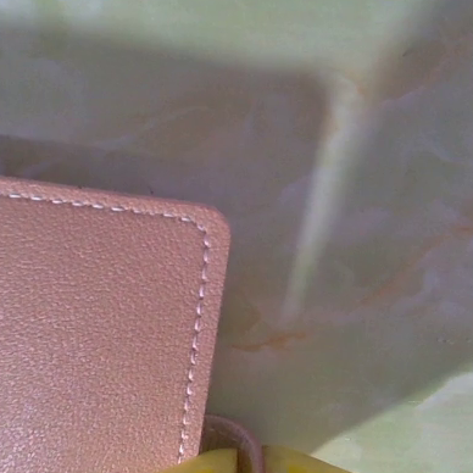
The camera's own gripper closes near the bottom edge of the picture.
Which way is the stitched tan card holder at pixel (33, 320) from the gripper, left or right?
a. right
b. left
b. left
